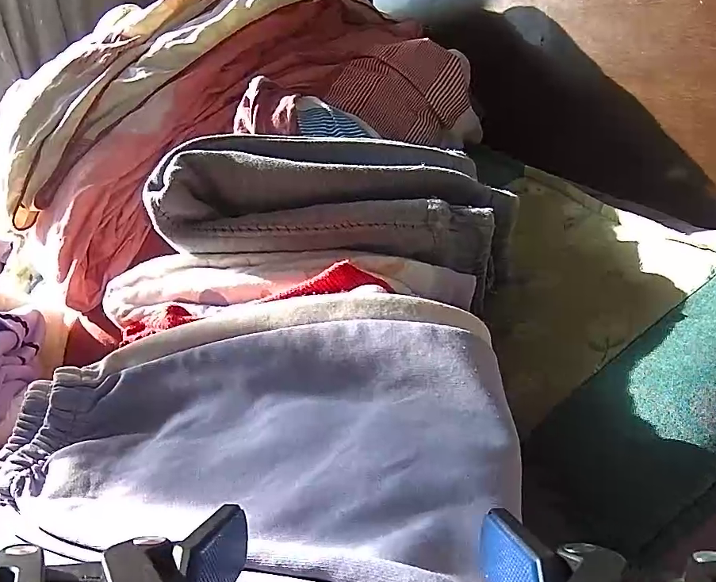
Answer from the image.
In this image, the depth of the spot at column 495, row 463 is roughly 8.0 inches.
In this image, the depth of the spot at column 259, row 44 is roughly 23.2 inches.
In this image, the depth of the spot at column 706, row 489 is roughly 9.9 inches.
In this image, the depth of the spot at column 50, row 354 is roughly 19.7 inches.
In this image, the depth of the spot at column 603, row 443 is roughly 11.2 inches.
In this image, the depth of the spot at column 595, row 319 is roughly 13.8 inches.
